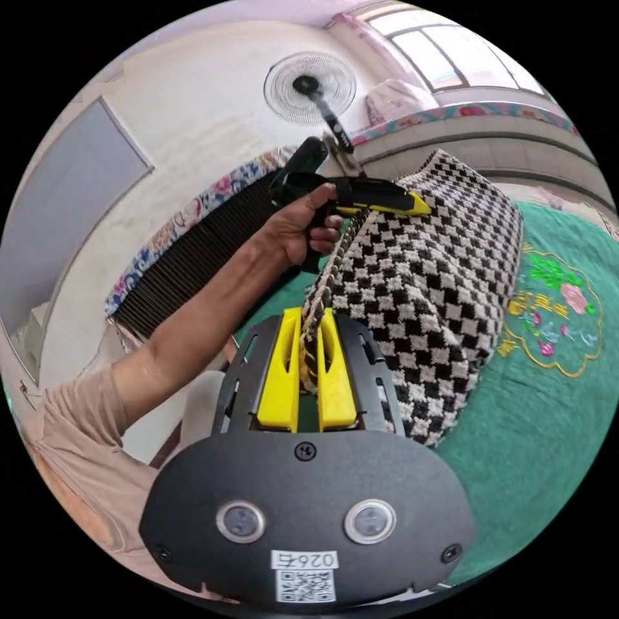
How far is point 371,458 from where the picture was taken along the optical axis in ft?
0.137

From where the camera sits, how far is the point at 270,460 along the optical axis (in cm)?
4.3
